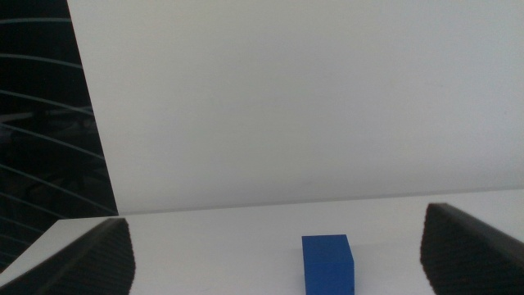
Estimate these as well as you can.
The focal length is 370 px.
<question>Left/right offset of the blue cube at pixel (327, 262) with respect to the end effector? Roughly is fine.</question>
<answer>right: 6cm</answer>
